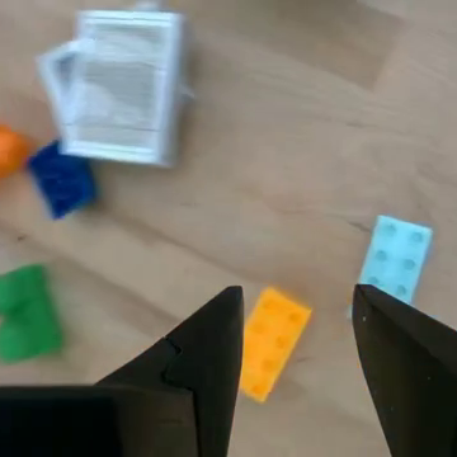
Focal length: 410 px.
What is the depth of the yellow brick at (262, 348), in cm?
25.4
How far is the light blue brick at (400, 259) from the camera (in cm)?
23.3
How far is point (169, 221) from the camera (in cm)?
28.4
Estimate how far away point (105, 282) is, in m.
0.294
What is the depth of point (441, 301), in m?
0.249
